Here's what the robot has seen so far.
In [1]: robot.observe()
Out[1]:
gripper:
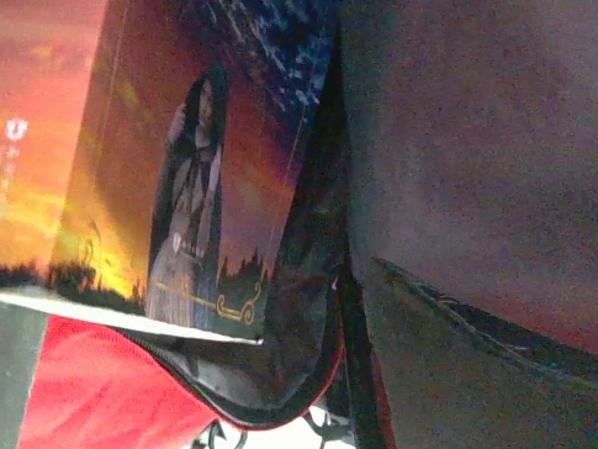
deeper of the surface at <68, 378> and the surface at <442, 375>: The surface at <68, 378>.
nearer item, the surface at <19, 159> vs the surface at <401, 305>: The surface at <19, 159>.
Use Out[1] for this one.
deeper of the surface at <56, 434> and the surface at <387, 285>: The surface at <56, 434>.
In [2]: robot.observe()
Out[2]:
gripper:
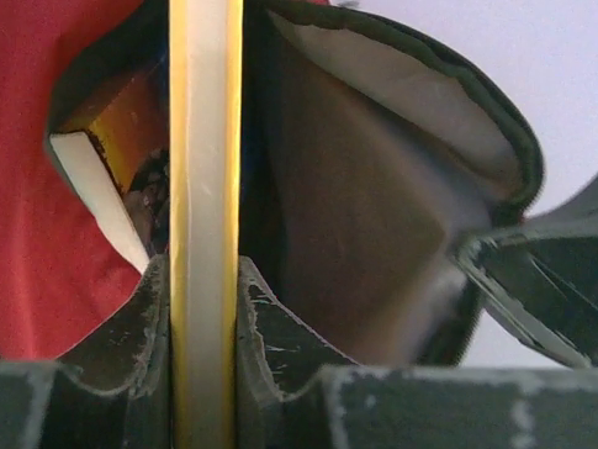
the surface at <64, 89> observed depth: 0.21 m.
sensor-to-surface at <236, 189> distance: 0.09 m.
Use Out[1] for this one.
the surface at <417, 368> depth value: 0.12 m.
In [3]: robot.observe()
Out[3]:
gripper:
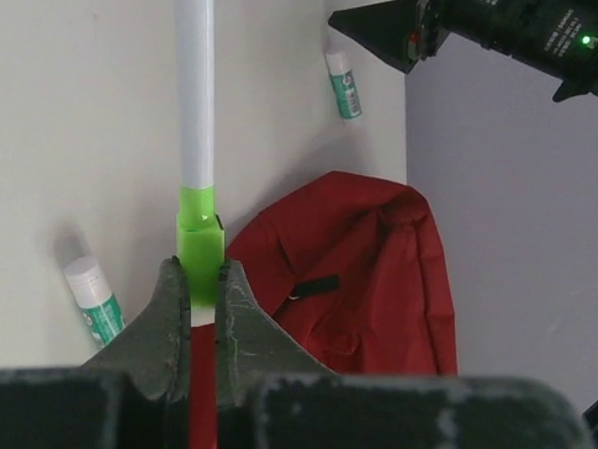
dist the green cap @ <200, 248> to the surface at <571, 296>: 0.68 m.
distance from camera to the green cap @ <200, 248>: 0.13 m.
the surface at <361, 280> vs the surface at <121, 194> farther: The surface at <361, 280>.
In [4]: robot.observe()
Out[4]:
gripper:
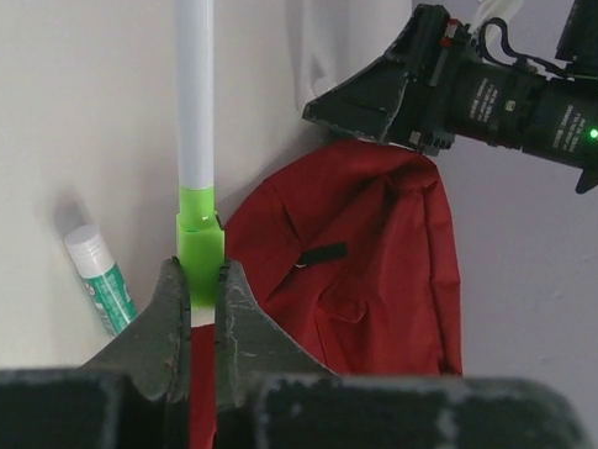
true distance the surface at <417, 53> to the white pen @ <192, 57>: 0.30 m.
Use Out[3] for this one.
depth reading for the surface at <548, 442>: 0.03 m.
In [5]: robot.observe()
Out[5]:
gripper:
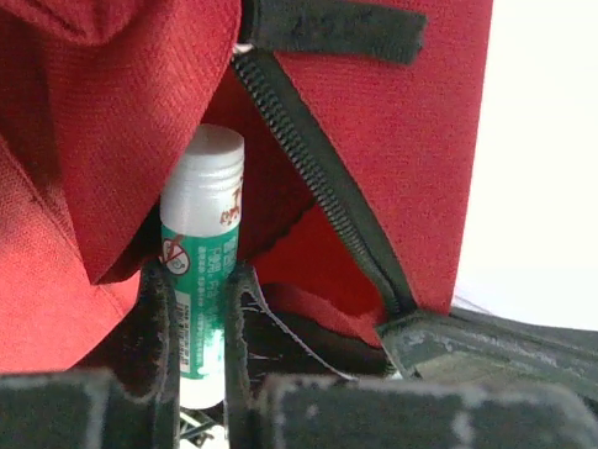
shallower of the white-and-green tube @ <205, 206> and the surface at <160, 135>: The surface at <160, 135>.
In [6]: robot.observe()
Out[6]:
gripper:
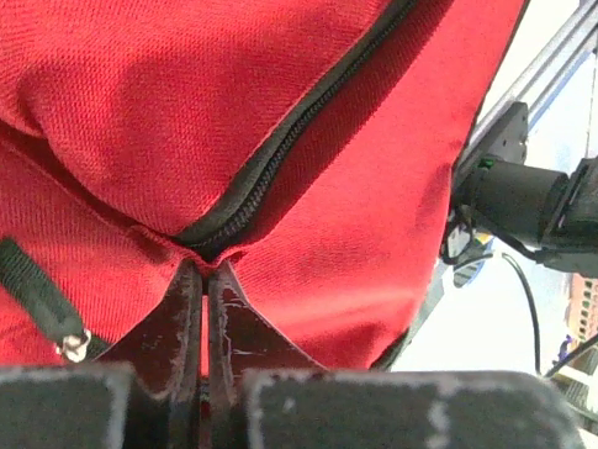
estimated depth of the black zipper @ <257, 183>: 0.15 m.
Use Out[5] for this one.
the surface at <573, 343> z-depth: 0.17 m.
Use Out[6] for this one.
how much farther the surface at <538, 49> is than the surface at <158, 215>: 0.40 m.
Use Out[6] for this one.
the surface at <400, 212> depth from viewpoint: 0.25 m.
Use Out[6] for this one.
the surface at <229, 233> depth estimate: 0.15 m.
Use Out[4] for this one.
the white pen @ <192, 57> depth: 0.11 m.
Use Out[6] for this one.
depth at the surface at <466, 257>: 0.52 m.
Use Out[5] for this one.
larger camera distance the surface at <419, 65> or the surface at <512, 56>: The surface at <512, 56>.
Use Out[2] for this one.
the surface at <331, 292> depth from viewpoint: 0.29 m.
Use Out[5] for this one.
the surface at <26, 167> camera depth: 0.11 m.
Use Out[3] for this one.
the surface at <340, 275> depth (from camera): 0.44 m.
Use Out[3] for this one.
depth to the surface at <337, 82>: 0.52 m.
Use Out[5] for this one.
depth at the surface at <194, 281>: 0.12 m.
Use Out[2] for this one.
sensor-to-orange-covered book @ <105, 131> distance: 0.27 m.
